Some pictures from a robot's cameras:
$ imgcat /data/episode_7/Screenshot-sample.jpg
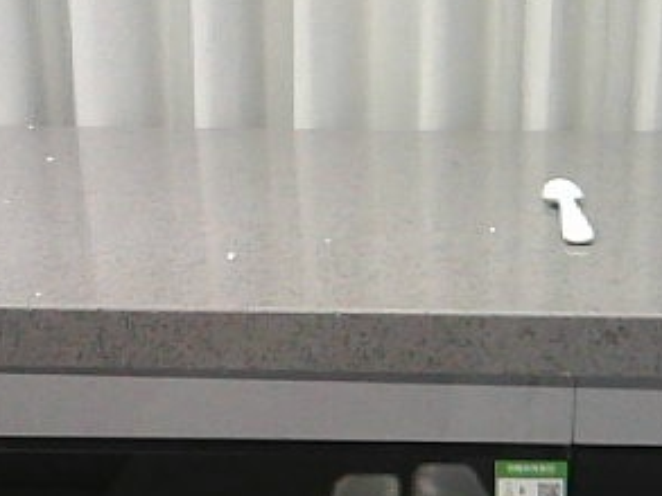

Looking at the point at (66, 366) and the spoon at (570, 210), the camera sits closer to the point at (66, 366).
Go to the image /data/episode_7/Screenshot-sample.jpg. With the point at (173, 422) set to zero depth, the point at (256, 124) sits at 25 inches.
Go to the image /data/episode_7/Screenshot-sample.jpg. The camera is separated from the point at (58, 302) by 27 inches.
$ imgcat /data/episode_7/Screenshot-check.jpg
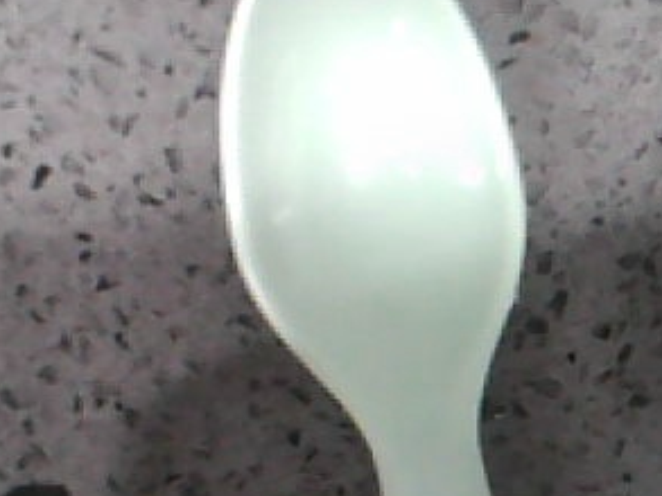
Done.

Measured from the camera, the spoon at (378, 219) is 5 inches away.
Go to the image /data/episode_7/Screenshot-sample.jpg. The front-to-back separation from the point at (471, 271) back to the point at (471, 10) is 21 inches.
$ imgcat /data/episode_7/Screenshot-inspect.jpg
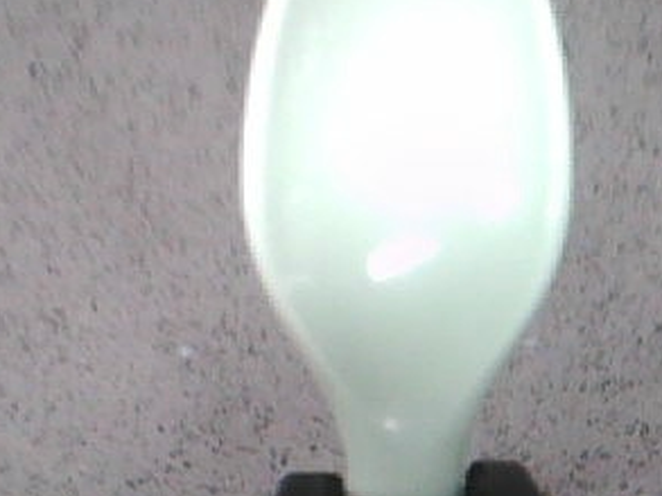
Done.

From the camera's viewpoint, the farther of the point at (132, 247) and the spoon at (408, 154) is the point at (132, 247).
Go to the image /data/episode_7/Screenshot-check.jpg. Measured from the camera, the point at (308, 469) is 6 inches away.
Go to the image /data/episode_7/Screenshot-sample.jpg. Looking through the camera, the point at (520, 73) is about 50 inches away.
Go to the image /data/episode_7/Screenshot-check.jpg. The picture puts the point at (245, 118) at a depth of 5 inches.
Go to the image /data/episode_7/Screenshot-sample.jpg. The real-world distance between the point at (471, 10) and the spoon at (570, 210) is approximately 19 inches.
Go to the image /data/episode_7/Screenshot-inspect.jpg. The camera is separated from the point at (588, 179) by 15 inches.
